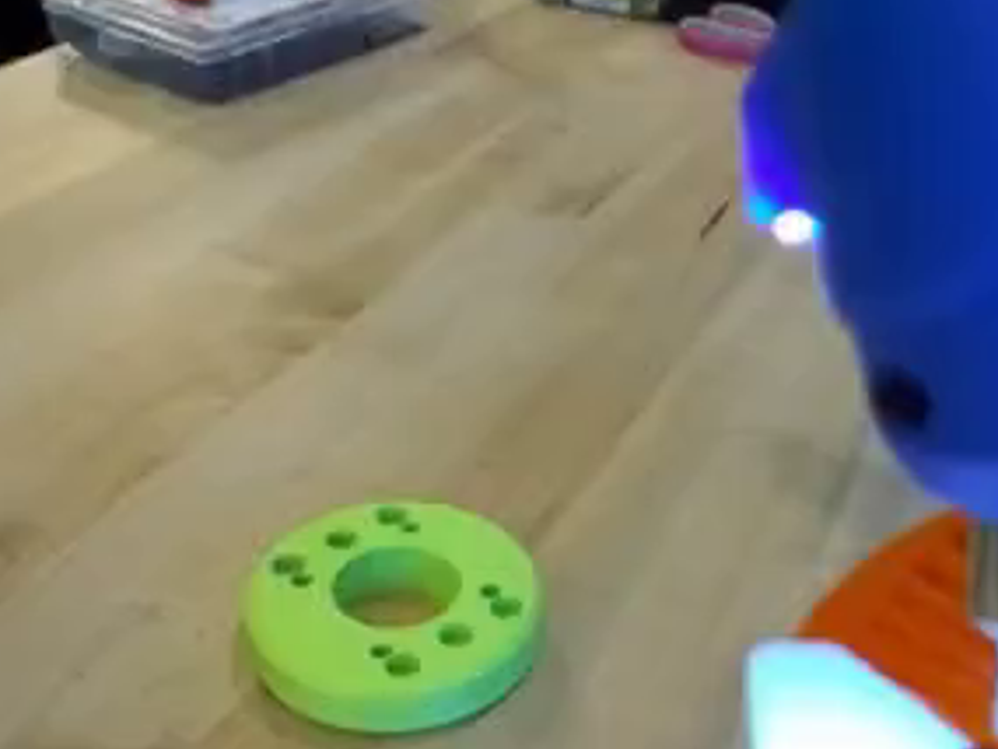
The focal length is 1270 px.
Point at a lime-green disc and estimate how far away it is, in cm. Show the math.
Position in the image: (393, 600)
Edges: (243, 617), (541, 617)
Apparent size = 541 - 243 = 298 px
Real size ~ 8.6 cm
Depth = focal length * real size / apparent size = 1270 * 8.6 / 298 = 36.7 cm
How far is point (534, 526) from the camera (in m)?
0.449
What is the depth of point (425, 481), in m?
0.462
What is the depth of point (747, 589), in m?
0.433
